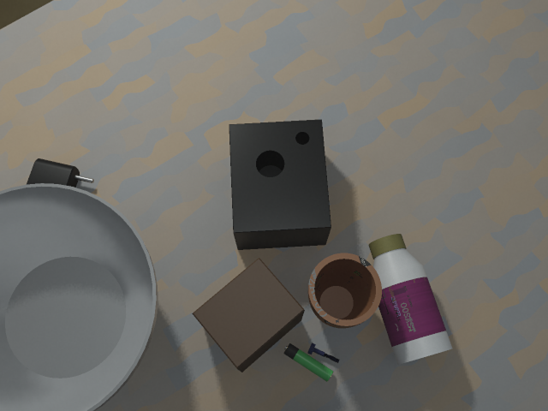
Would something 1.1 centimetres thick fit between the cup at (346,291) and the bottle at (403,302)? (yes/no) no
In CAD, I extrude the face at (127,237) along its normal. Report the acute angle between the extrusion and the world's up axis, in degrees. 69°
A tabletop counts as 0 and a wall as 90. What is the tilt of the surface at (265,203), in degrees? 0°
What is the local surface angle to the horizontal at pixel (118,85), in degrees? 0°
